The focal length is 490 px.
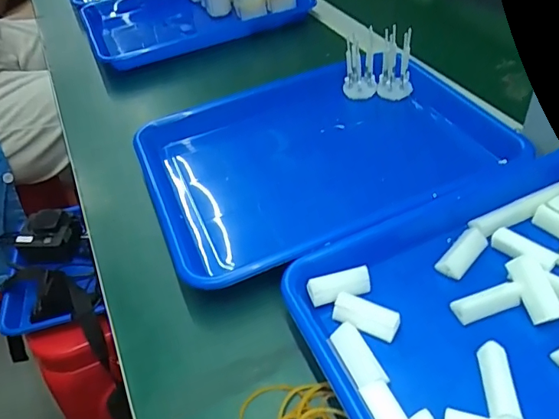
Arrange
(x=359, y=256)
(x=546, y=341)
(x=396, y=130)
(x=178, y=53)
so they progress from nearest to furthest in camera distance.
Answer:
(x=546, y=341), (x=359, y=256), (x=396, y=130), (x=178, y=53)

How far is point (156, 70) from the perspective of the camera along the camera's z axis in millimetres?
691

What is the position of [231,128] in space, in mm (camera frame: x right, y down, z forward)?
(-54, -91, 547)

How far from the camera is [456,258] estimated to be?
0.37 metres

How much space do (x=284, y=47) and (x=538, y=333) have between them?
0.56 metres

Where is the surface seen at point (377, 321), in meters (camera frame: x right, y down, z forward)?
(0.068, 0.078, 0.336)

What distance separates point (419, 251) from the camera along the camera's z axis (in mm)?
390

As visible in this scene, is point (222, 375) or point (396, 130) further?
point (396, 130)

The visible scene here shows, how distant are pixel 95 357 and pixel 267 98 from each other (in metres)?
0.45

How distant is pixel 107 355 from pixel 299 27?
1.840ft

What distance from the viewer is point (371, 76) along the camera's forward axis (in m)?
0.56

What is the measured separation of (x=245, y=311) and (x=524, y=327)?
0.653 ft

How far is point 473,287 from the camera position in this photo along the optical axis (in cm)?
35.8

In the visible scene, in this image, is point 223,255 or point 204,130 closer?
point 223,255

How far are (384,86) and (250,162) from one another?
0.18 m

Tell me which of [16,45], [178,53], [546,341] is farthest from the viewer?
[16,45]

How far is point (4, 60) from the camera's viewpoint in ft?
3.75

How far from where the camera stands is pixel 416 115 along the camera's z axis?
1.789ft

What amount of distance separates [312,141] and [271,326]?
0.22 meters

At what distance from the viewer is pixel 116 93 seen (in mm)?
714

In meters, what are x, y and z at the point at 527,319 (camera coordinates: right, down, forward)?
(0.171, 0.076, 0.335)

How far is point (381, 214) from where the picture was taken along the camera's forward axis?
1.289 ft
